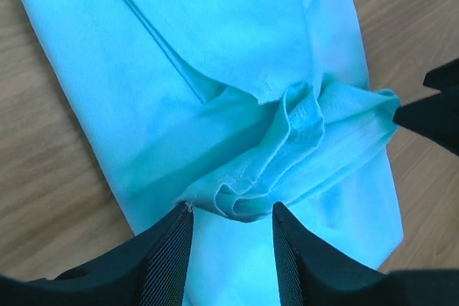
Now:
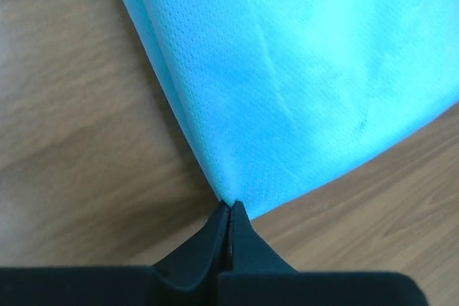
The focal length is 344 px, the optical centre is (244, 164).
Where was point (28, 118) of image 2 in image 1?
out of view
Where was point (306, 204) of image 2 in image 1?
out of view
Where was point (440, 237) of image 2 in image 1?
out of view
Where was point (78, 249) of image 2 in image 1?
out of view
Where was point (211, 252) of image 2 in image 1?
on the gripper
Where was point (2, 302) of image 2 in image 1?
on the gripper
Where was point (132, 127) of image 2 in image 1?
out of view
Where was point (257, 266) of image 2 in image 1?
on the gripper
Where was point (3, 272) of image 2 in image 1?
on the gripper
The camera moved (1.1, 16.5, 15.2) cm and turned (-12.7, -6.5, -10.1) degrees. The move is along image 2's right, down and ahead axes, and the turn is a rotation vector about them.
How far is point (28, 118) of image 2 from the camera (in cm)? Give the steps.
Match in image 1: out of view, so can't triangulate
Depth ≈ 11.1 cm
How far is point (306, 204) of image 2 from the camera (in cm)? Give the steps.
Match in image 1: out of view, so can't triangulate
Depth ≈ 18.4 cm
